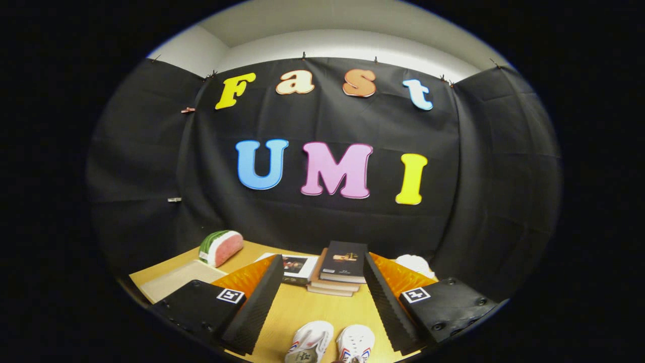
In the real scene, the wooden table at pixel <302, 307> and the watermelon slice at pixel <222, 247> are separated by 41.3 cm, point to point.
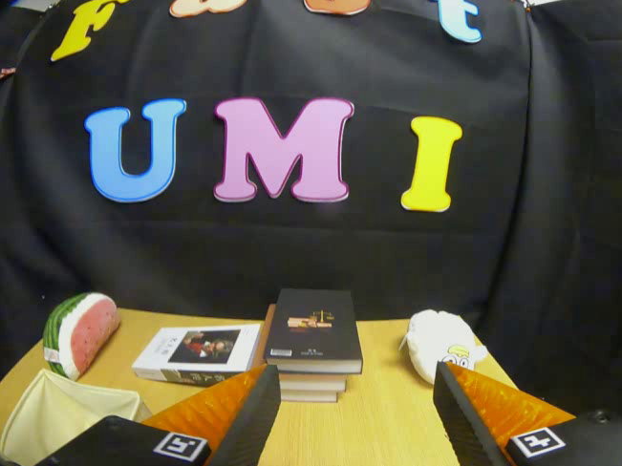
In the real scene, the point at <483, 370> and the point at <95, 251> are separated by 107.5 cm, point to point.
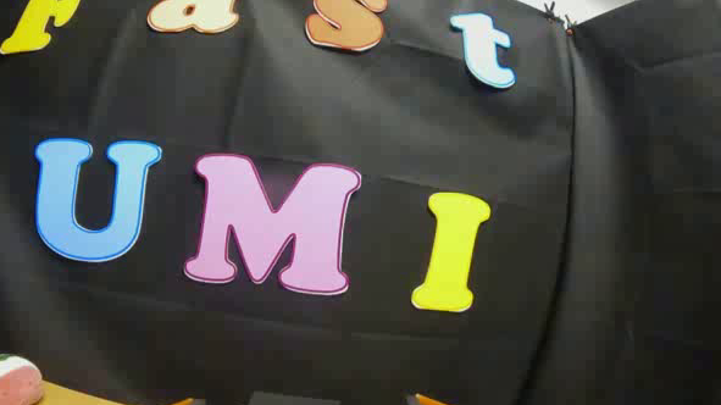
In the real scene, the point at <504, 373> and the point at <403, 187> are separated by 59.8 cm, point to point.
